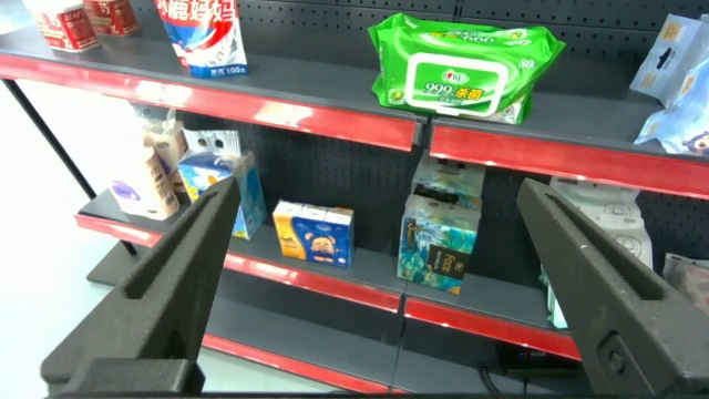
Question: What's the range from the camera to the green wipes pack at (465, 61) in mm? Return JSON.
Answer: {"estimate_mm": 419}

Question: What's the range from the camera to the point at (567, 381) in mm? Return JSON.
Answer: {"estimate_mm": 948}

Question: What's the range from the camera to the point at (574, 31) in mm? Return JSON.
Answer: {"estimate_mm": 601}

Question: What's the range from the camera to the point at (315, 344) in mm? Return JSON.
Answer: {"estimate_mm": 999}

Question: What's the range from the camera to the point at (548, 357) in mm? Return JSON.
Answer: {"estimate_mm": 955}

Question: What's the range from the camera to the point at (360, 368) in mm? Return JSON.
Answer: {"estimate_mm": 957}

